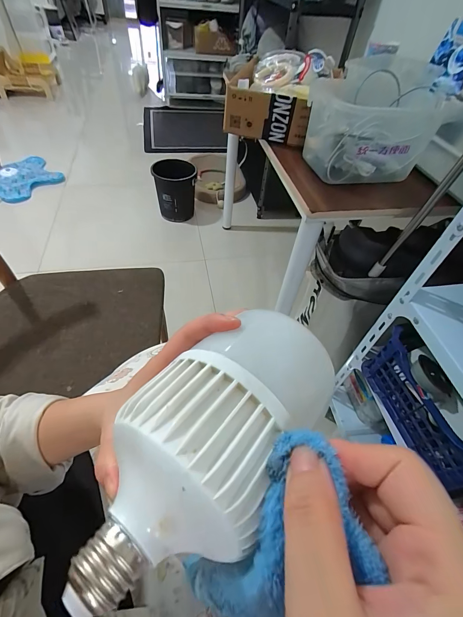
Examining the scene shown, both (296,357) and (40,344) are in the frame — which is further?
(40,344)

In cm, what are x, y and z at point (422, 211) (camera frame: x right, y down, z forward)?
(37.4, -19.1, 55.6)

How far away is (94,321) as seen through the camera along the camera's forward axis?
27.65 inches

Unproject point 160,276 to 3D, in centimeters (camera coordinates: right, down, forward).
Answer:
(-19.8, -8.9, 79.1)

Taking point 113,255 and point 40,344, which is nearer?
point 40,344

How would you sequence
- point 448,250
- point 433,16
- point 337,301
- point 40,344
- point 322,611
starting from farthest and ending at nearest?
point 433,16, point 337,301, point 40,344, point 448,250, point 322,611

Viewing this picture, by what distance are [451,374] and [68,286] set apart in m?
0.872

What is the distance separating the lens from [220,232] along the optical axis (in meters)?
1.598

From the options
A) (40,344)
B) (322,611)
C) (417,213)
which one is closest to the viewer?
(322,611)

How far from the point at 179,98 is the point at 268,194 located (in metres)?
1.529

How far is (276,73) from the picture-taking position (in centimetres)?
75.4

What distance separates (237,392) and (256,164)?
1.683 m

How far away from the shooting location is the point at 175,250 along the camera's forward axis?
1.732m

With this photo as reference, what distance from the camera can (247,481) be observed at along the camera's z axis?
0.389 feet

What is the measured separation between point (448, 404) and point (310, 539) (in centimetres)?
55.9

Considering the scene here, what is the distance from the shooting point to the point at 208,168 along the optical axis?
1803mm

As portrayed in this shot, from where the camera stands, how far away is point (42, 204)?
62.88 inches

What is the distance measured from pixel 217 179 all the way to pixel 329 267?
1.361 meters

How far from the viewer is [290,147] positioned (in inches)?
27.76

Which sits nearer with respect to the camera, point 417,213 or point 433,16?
point 417,213

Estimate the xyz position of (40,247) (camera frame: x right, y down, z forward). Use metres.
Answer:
(-1.100, -0.352, 1.633)

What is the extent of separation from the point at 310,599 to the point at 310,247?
0.646 metres

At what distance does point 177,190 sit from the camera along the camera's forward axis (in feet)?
4.619
